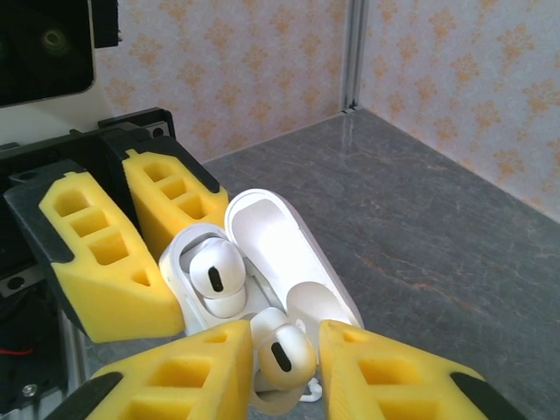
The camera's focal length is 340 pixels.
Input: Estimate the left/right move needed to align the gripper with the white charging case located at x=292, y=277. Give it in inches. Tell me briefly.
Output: Just about 0.1 inches to the right.
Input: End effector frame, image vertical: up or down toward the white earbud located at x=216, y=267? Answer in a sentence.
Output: Shift up.
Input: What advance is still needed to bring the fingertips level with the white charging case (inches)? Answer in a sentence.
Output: It's 0.5 inches.
